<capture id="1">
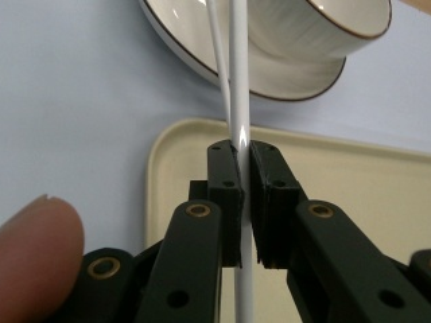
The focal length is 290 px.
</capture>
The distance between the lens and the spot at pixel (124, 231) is 15.2 cm.
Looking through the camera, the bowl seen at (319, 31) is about 16.9 cm away.
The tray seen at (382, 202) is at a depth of 24.9 cm.
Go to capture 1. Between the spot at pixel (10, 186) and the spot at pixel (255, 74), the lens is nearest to the spot at pixel (10, 186).
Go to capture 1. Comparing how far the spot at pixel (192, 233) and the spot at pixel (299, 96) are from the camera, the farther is the spot at pixel (299, 96).
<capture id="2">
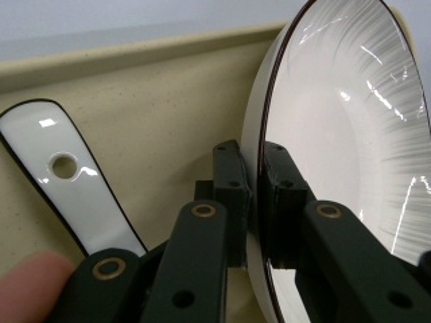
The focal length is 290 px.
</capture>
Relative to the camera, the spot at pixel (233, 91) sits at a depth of 13.0 cm.
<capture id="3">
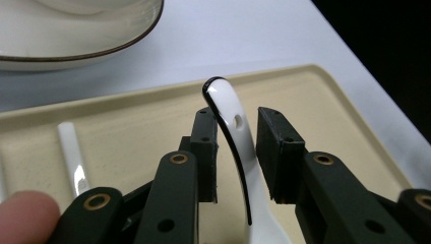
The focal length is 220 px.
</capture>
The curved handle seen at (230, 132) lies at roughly 8.9 cm from the camera.
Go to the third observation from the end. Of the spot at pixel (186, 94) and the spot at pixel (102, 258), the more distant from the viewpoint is the spot at pixel (186, 94).
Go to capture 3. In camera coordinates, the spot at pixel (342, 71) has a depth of 37.1 cm.
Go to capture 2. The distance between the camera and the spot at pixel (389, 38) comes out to 16.9 cm.
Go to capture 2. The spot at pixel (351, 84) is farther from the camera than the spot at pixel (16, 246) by 10.1 cm.
